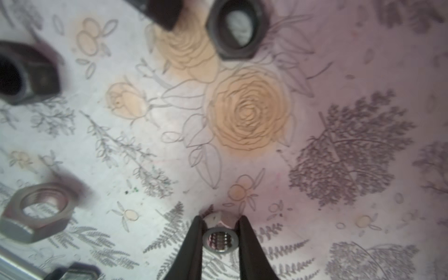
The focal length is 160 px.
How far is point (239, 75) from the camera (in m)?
0.07
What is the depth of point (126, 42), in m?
0.07
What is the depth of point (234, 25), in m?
0.06
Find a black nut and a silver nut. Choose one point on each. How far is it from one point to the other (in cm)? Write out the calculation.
Black nut: at (231, 50), depth: about 5.7 cm
Silver nut: at (36, 226), depth: about 7.2 cm
Gap across the image: about 11.1 cm
Depth gap = 7.2 - 5.7 = 1.5 cm
Straight-line distance = sqrt(gap across the image^2 + depth gap^2) = sqrt(11.1^2 + 1.5^2) = 11.2 cm
